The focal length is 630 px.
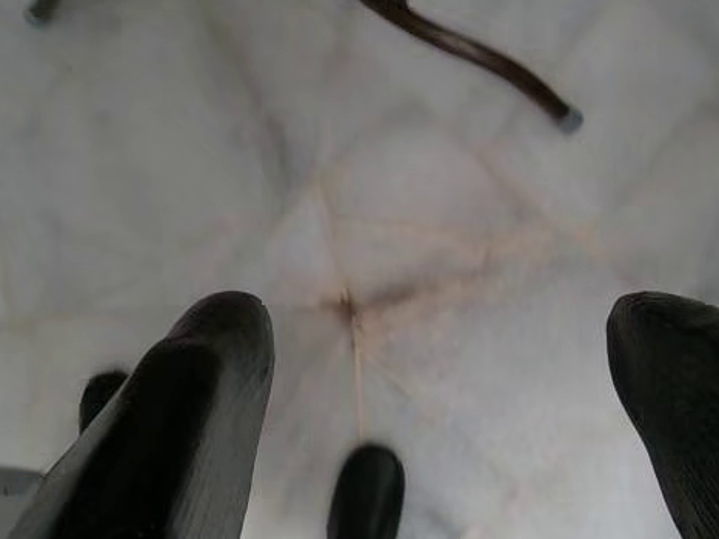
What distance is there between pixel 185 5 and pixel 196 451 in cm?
84.2

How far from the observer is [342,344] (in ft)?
2.191

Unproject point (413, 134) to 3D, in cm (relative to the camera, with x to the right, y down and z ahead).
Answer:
(6.0, -15.0, 69.9)

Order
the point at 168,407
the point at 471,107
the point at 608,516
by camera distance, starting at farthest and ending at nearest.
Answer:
the point at 471,107, the point at 608,516, the point at 168,407

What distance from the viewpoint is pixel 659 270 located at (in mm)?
656

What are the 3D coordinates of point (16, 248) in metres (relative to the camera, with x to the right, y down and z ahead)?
(-0.401, -0.024, 0.726)

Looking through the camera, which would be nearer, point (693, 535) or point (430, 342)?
point (693, 535)

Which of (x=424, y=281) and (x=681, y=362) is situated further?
(x=424, y=281)

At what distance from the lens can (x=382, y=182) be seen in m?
0.693

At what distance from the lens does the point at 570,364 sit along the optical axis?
2.125 feet

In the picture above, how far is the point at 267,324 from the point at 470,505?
0.595 m

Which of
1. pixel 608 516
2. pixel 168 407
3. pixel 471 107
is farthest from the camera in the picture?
pixel 471 107

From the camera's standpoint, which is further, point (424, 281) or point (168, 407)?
point (424, 281)

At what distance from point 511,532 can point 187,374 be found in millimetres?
638

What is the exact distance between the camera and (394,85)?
0.711 meters

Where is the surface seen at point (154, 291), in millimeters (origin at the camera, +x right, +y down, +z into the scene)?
(-229, 26, 696)

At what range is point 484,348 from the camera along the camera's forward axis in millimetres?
656

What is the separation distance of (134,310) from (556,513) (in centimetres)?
49.8

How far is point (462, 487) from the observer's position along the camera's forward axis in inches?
25.06

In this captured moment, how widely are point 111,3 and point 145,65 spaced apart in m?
0.114

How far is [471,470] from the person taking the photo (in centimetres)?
63.9

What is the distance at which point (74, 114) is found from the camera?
78.3 cm

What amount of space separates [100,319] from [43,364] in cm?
8.0
